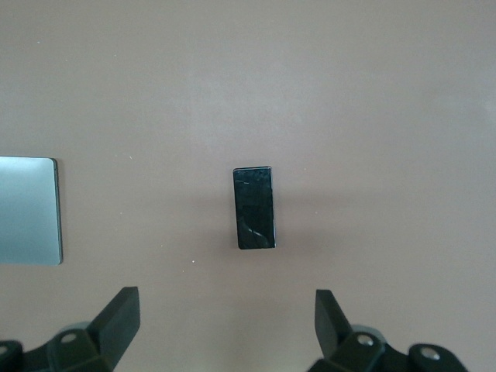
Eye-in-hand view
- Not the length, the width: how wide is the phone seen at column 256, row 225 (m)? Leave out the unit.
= 0.07
